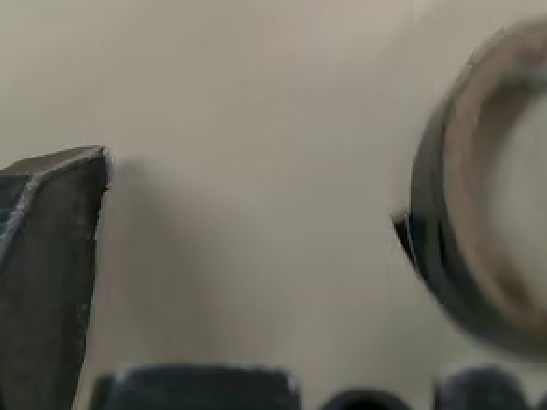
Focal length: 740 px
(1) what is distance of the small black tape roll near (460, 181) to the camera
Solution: 102 mm.
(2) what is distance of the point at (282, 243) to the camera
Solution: 110 mm.
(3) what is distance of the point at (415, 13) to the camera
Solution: 120 mm.
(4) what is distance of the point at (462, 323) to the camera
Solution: 108 mm.
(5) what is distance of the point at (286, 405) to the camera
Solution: 56 mm.
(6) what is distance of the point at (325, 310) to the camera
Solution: 108 mm.
